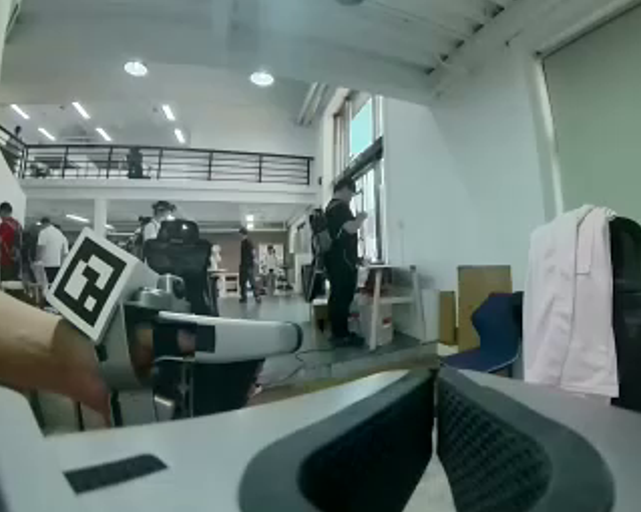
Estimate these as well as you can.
**Guess how far the shirt at 571,304 is from the lens.**
0.49m

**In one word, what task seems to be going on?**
Unclear

**Compared to the surface at 511,71, how much farther from the lens is the surface at 322,245?**
1.32m

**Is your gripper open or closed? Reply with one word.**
Closed

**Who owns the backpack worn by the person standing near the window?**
I can't tell from the photo who owns it.

**Please estimate how far the surface at 511,71 lies from the shirt at 571,304.**
2.01m

**Can you tell how far the surface at 370,256 is from the camera?**
4.80m

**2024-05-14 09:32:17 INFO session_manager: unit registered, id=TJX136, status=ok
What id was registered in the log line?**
The id is TJX136.

